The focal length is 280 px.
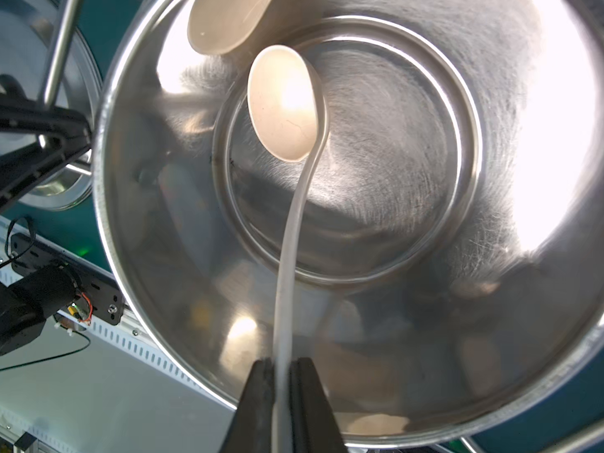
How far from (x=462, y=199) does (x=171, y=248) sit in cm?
26.9

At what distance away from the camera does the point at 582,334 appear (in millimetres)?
142

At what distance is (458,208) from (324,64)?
0.600 ft

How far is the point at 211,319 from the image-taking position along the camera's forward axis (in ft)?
0.727

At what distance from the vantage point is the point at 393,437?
0.177 m

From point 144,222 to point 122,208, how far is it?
2.3cm

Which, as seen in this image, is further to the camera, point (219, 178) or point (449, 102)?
point (219, 178)

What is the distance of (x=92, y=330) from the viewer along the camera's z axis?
426 mm

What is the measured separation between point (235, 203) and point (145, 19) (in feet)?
0.681

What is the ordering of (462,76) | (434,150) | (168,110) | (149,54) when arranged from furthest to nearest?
1. (434,150)
2. (462,76)
3. (168,110)
4. (149,54)

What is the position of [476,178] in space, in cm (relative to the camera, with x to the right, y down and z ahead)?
(15.8, -4.2, 27.4)

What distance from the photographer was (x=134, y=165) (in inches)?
6.53

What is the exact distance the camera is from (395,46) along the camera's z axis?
25.4cm

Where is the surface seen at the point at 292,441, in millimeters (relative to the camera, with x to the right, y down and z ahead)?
(-3, 50, 70)

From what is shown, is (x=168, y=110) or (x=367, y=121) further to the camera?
(x=367, y=121)

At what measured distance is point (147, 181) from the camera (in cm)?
18.3

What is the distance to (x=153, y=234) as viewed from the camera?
192 mm
